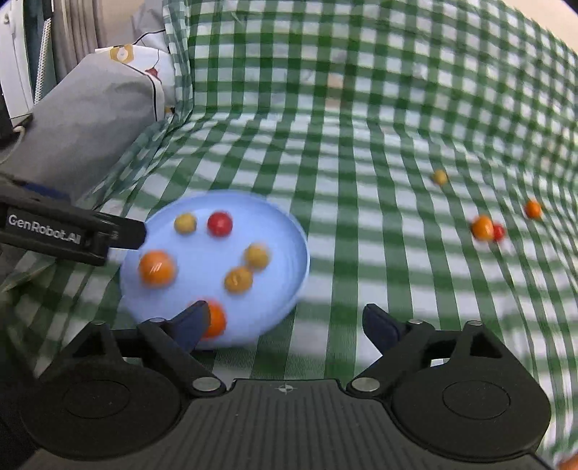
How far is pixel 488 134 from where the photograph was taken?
18.52 inches

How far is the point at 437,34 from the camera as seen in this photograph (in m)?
0.379

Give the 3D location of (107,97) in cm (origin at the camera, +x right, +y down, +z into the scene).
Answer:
(-30.7, -24.7, 33.8)

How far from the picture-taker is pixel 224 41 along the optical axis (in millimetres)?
460

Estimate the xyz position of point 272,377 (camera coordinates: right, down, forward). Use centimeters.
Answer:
(-1.2, 11.2, 20.5)

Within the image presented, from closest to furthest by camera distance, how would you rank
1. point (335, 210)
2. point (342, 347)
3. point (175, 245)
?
point (342, 347), point (175, 245), point (335, 210)

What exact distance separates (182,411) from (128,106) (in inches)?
20.25

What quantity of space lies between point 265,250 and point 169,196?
178mm

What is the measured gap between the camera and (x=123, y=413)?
1.59 inches

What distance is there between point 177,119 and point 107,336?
551mm

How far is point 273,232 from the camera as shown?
1.000 feet

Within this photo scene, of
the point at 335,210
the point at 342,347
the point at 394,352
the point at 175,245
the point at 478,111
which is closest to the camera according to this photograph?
the point at 394,352

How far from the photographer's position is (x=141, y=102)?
41.6cm

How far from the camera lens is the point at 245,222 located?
0.316m

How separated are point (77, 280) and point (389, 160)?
0.507 m

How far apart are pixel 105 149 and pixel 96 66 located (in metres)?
0.197

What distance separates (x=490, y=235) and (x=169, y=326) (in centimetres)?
40.8

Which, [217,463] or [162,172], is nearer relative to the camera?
[217,463]

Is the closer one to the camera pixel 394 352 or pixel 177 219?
pixel 394 352

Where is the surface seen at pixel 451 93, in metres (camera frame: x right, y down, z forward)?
(0.363, -0.326, 0.447)

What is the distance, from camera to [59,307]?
0.717 ft

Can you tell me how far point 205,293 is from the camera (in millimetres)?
253

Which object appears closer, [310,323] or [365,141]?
[310,323]
